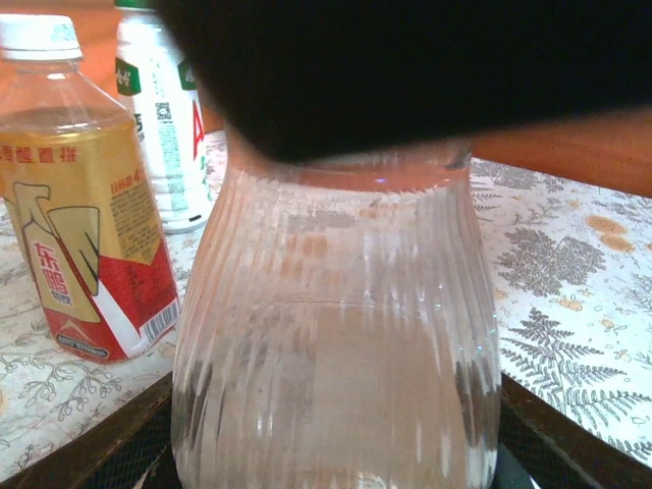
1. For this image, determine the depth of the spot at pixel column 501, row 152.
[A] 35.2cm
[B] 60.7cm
[B]
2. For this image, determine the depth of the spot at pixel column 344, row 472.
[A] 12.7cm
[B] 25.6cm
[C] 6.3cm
[C]
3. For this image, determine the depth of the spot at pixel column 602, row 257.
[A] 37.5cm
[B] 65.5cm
[A]
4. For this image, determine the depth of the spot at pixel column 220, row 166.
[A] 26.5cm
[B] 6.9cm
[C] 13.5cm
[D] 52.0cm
[D]
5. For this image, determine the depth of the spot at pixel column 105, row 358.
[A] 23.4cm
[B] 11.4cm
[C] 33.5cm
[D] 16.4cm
[A]
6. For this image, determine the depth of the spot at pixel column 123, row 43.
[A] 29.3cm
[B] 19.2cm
[A]
